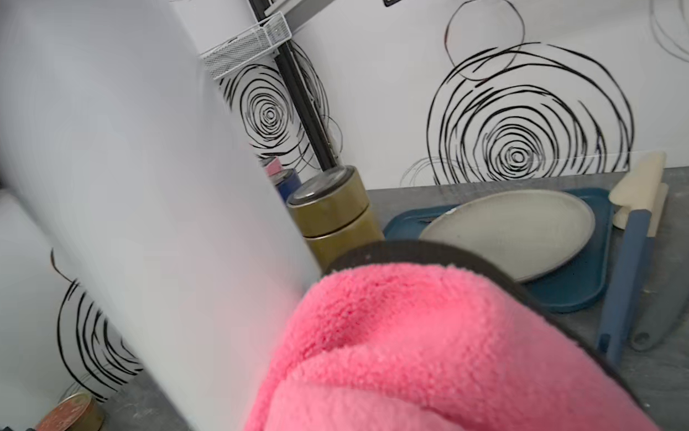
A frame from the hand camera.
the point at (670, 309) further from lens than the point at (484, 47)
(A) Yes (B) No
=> (B) No
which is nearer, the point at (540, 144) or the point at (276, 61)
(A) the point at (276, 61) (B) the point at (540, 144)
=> (B) the point at (540, 144)
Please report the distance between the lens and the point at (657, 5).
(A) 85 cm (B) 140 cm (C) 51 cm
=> (C) 51 cm
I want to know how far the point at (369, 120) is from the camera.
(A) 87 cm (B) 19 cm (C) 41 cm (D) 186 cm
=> (A) 87 cm
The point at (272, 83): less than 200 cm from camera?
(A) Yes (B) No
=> (A) Yes
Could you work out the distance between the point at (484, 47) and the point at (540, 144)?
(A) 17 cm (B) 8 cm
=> (A) 17 cm
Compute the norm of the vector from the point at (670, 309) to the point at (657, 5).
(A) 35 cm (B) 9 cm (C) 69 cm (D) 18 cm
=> (A) 35 cm
